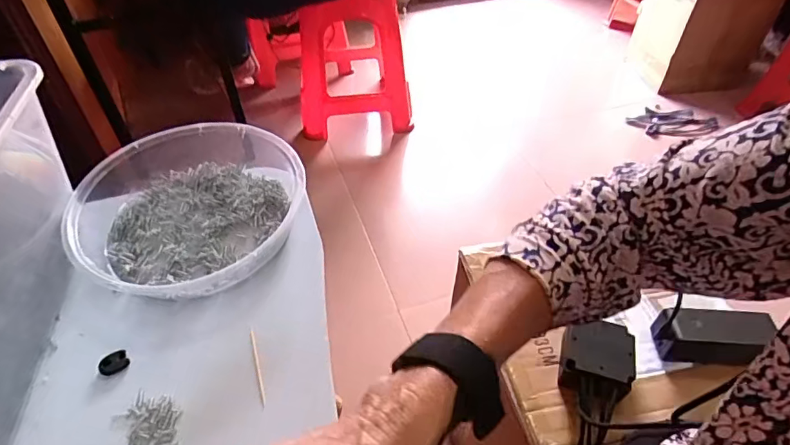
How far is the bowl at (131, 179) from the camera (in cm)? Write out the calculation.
Edges: (65, 210), (298, 210)
True size ~ 20.0 cm
Size in the image = 298 - 65 = 233 px
Focal length ~ 480 px
Distance from the camera = focal length * true size / size in the image = 480 * 20.0 / 233 = 41.2 cm
